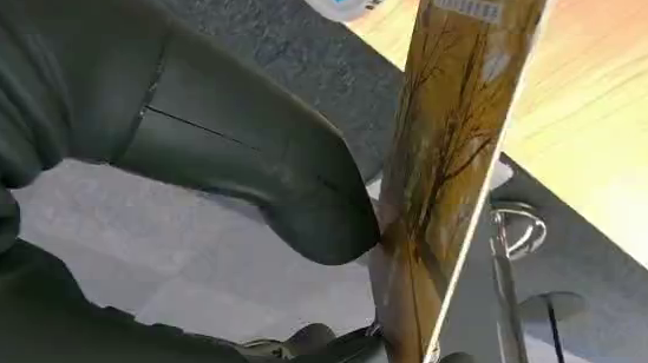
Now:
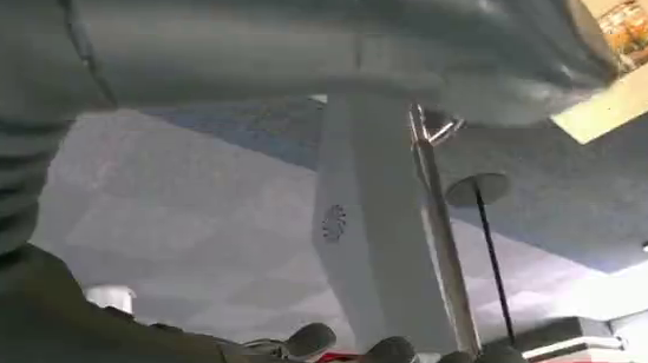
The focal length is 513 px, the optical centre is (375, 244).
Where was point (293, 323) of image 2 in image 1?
out of view
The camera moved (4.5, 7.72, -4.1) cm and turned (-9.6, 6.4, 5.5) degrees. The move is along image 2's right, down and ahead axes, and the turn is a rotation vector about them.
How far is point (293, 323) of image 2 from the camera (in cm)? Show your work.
Same point in image 1: out of view, so can't triangulate
Depth by eye ≈ 378.8 cm
